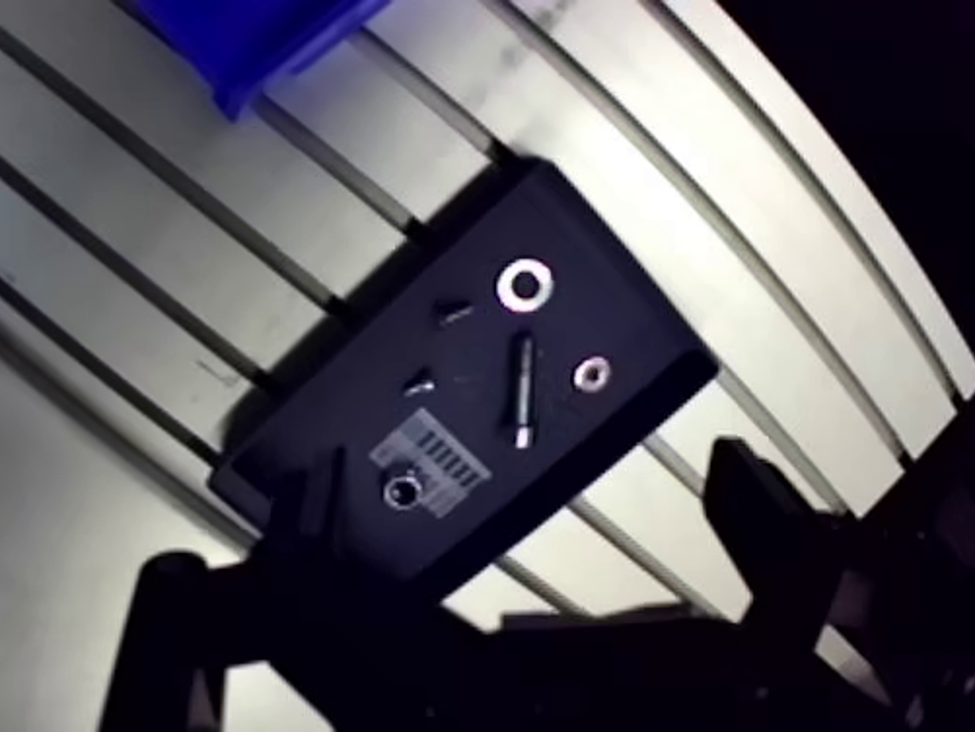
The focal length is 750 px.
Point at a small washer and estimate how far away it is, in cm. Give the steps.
Location: (524, 304)
Endpoints: (497, 286), (553, 286)
Size in pixels = 553 - 497 = 56 px
True size ≈ 2.5 cm
Distance = focal length × true size / size in pixels = 750 × 2.5 / 56 = 33.5 cm
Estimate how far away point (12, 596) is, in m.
0.389
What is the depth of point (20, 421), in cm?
34.8
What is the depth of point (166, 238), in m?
0.326
